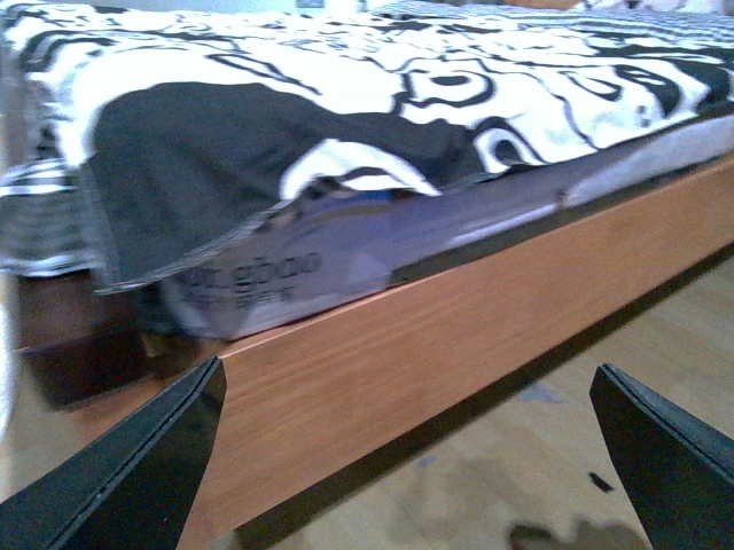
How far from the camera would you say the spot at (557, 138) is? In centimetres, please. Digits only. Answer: 37.5
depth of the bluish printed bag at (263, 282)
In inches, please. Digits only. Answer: 10.3
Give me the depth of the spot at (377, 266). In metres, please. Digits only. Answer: 0.307
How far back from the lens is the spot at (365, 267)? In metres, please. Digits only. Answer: 0.303
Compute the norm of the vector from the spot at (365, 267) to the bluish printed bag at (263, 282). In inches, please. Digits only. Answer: 2.8
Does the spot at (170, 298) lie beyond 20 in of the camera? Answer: Nope.
